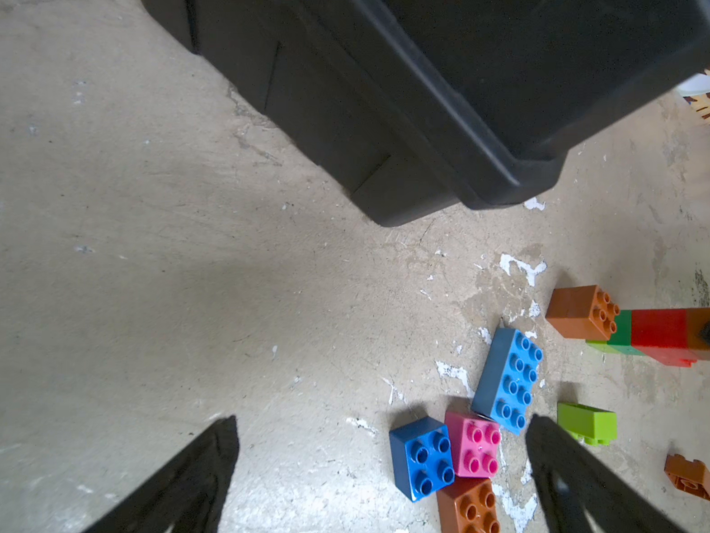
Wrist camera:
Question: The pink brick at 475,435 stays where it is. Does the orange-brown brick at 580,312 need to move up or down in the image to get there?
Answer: down

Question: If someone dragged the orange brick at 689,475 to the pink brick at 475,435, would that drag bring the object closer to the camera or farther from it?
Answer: closer

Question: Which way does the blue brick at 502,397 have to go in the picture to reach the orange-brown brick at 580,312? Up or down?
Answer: up

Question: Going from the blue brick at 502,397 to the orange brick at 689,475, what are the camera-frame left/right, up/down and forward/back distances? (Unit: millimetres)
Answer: 239 right, then 121 down, then 107 forward

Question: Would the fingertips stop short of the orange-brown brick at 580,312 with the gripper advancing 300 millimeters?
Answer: No

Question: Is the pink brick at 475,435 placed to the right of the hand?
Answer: Yes

